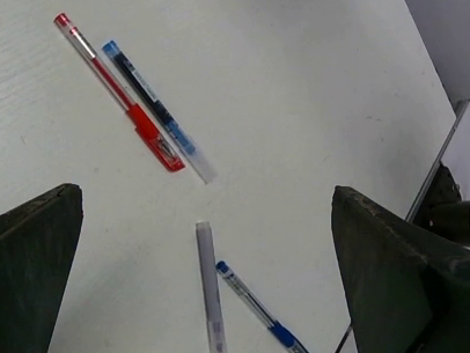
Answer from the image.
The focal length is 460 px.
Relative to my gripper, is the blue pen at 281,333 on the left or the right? Right
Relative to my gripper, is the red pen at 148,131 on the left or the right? Left
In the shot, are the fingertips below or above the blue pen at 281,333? Above
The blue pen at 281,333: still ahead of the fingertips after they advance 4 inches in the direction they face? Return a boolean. False
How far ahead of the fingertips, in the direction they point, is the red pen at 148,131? Approx. 6.0 inches
